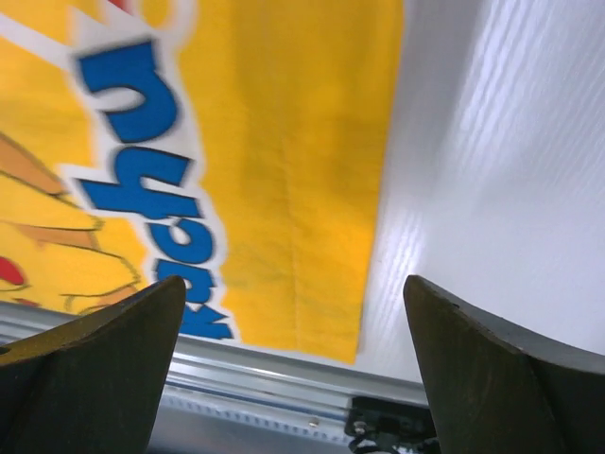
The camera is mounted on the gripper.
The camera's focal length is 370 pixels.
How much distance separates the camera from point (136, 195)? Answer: Approx. 21.6 centimetres.
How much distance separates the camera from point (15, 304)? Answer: Approx. 34.9 centimetres.
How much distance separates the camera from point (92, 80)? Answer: Approx. 17.2 centimetres.
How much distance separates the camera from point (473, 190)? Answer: Approx. 17.2 centimetres.
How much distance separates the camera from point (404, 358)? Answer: Approx. 27.6 centimetres.
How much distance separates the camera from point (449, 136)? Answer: Approx. 15.8 centimetres.
